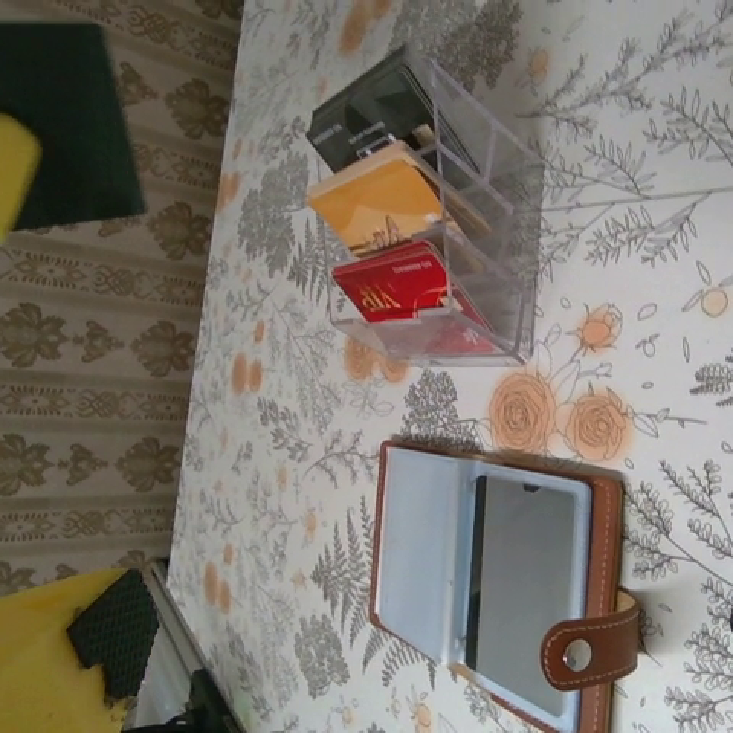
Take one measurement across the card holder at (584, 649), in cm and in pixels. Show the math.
True size ≈ 10.1 cm
Edges: (489, 694), (522, 458)
Size in the image = sqrt((522 - 489)^2 + (694 - 458)^2) = 238 px
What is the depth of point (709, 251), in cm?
20.4
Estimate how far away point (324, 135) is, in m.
0.288
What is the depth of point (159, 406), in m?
0.714
